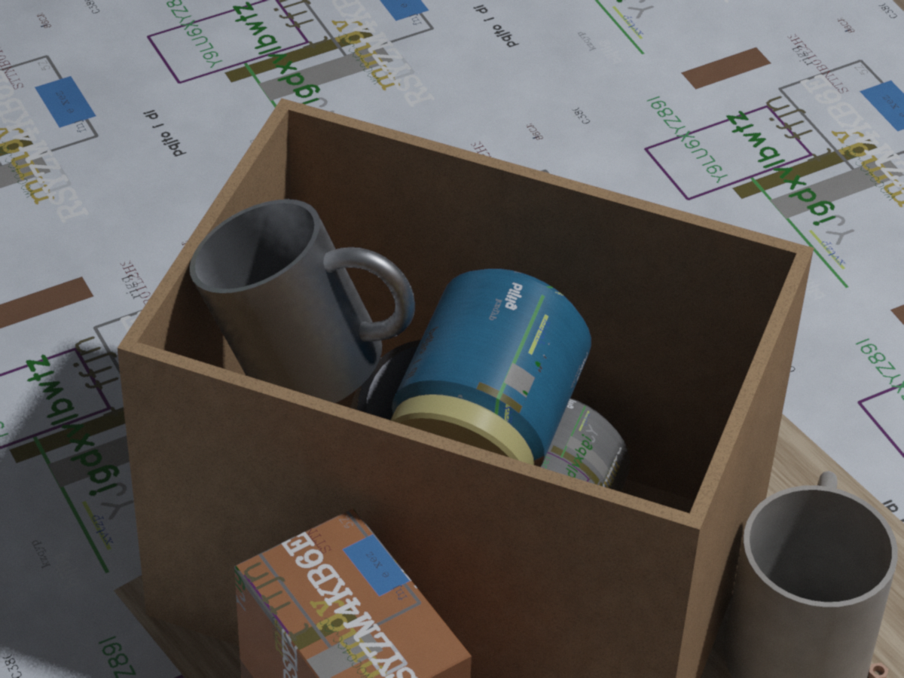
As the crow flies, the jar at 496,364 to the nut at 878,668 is 0.30 meters.
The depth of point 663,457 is 1.41 meters.
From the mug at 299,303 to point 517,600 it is 0.18 meters.
